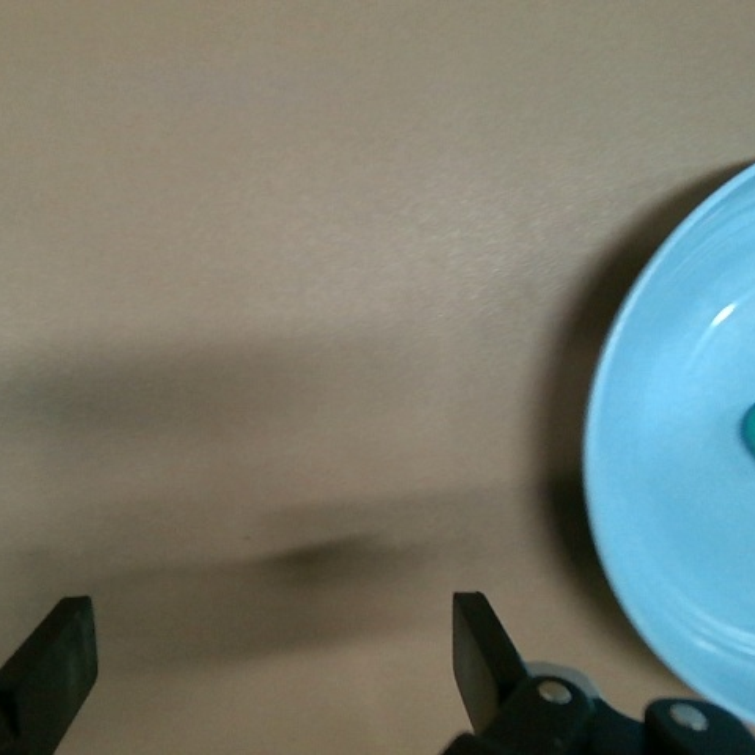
How far does the blue plate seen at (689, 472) sit to either side of the jaws?
Options: right 13.7 centimeters | left 13.7 centimeters
right 13.7 centimeters
How much farther forward along the tool axis is the blue plate than the fingertips?
Options: 6.4 centimeters | 4.1 centimeters | 2.7 centimeters | 10.0 centimeters
4.1 centimeters
